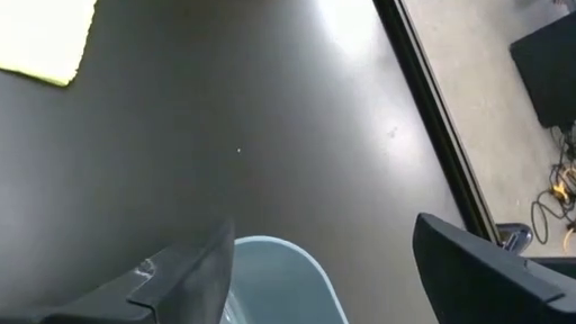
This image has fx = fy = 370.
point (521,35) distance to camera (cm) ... 249.8
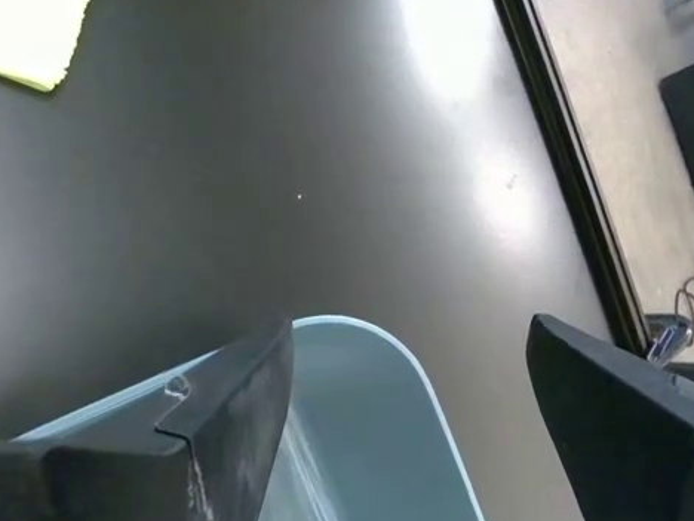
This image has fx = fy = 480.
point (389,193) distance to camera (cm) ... 34.8
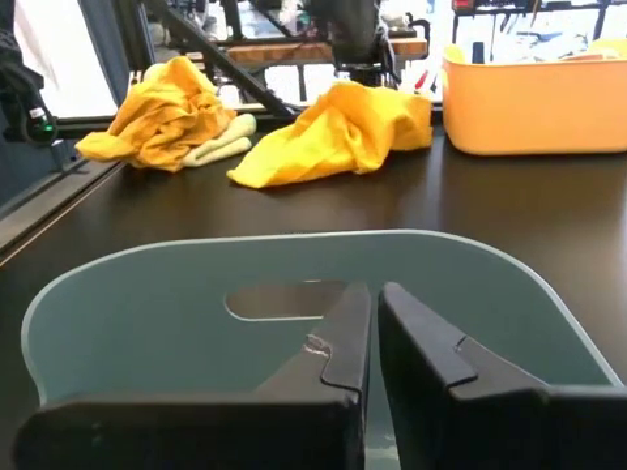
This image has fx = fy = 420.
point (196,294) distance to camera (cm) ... 19.2
